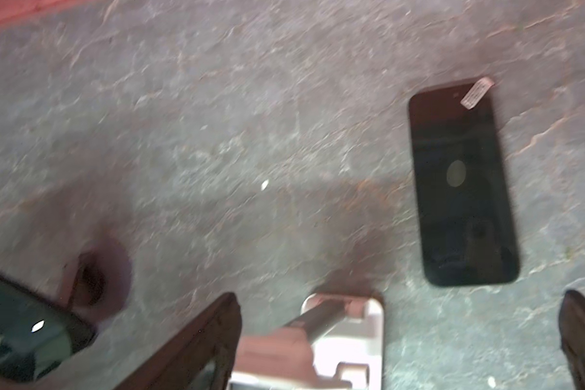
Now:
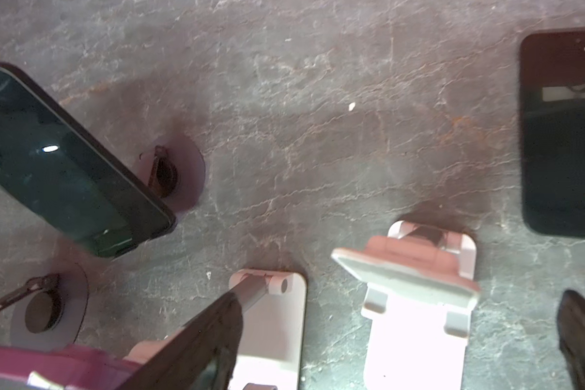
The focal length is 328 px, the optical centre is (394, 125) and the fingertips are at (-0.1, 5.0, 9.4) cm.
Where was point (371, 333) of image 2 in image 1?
out of view
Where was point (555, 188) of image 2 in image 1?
[447, 240]
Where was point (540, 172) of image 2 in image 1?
[432, 226]
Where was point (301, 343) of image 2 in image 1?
out of view
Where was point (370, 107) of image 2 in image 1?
[281, 183]
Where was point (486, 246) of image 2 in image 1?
[394, 306]
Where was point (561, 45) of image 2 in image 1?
[441, 101]
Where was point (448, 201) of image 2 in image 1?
[357, 266]
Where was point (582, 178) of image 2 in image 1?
[472, 226]
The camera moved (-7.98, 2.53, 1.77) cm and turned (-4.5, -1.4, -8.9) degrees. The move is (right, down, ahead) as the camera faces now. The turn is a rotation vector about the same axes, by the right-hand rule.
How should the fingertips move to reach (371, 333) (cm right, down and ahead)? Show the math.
Match in image 1: out of view, so can't triangulate
Depth by eye ≈ 23.7 cm
Right of the camera ≈ -1.6 cm
Down from the camera ≈ 14.1 cm
From the fingertips = (right, down, depth) - fingertips = (-1.6, 14.1, 23.7) - (-0.1, 5.0, 9.4) = (-1.5, 9.1, 14.3) cm
Would closing now pinch that exact spot? no
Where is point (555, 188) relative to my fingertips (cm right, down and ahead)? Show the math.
Match in image 1: (447, 240)
Lens distortion: small
Without the rotation = (447, 240) rotated by (4.5, 1.4, 8.9) degrees = (438, 219)
Disparity in x = 438 - 555 = -117 px
Pixels from centre = 438 - 394 = 44 px
Depth = (focal length * move right - pixels from centre * move ahead) / disparity = (328 * (-7.98) - 44 * 1.77) / (-117) = (-2617.44 - 77.88) / (-117) = -2695.32 / (-117) = 23.0 cm
Right of the camera ≈ 11.4 cm
Down from the camera ≈ 4.2 cm
From the fingertips = (right, down, depth) - fingertips = (11.4, 4.2, 23.0) - (-0.1, 5.0, 9.4) = (11.5, -0.8, 13.6) cm
Would closing now pinch that exact spot? no
